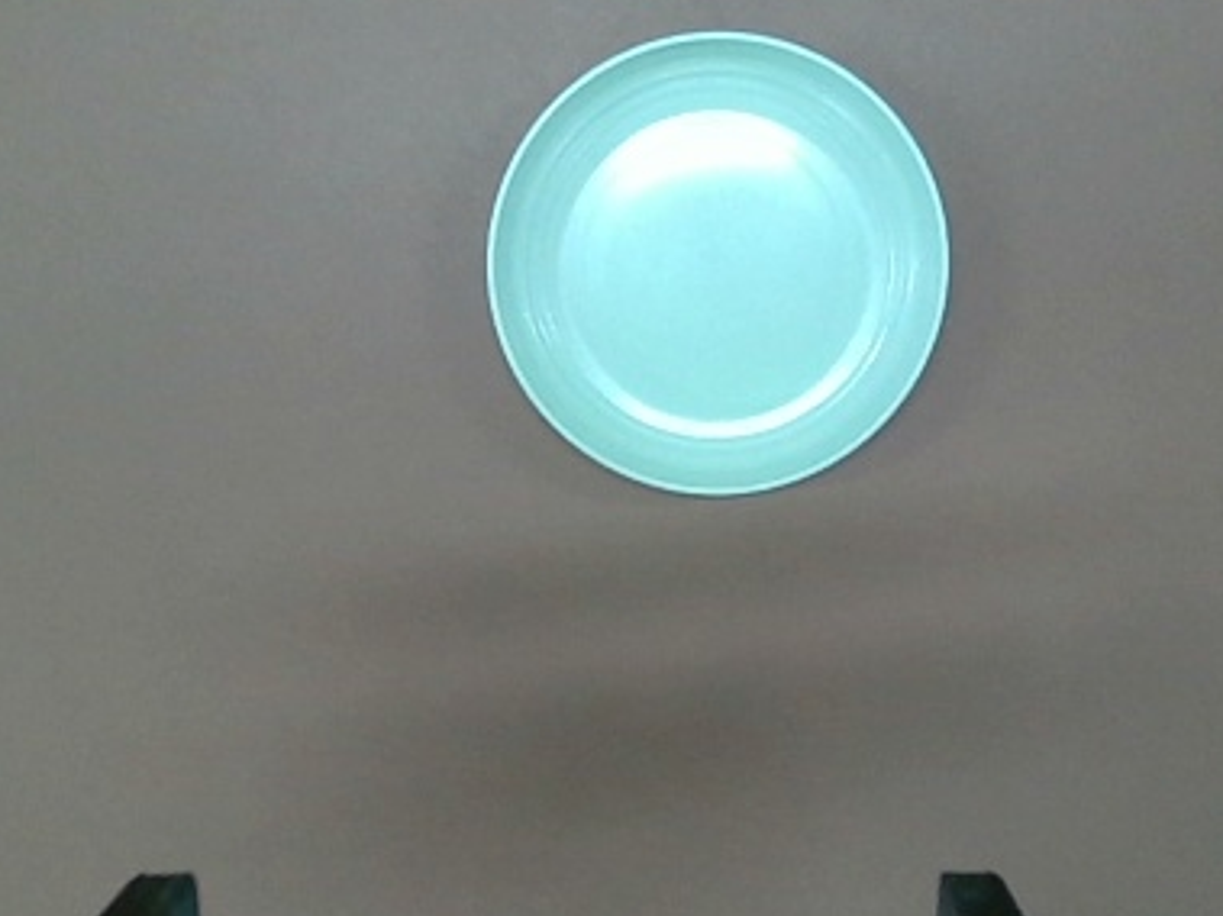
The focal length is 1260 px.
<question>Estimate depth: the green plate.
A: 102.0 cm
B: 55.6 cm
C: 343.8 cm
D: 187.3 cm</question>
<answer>B: 55.6 cm</answer>
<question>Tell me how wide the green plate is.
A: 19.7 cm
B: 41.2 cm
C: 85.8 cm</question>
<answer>A: 19.7 cm</answer>
